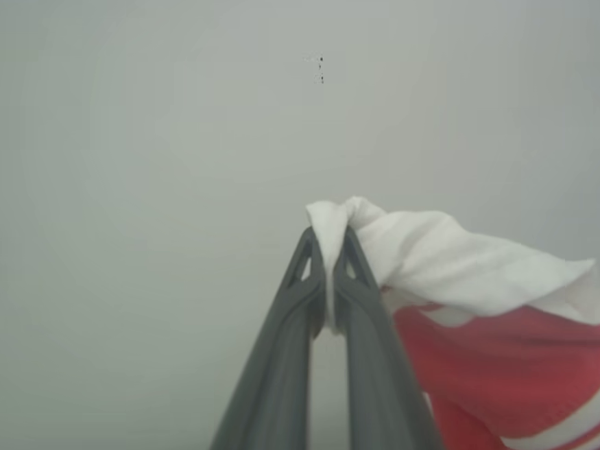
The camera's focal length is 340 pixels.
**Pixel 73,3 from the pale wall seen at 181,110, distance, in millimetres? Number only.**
188

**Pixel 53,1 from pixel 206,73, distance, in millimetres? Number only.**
208

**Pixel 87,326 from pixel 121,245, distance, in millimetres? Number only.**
140

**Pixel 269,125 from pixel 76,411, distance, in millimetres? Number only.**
550

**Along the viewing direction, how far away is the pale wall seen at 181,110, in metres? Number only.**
0.484

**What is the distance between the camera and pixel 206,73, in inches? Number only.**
18.6

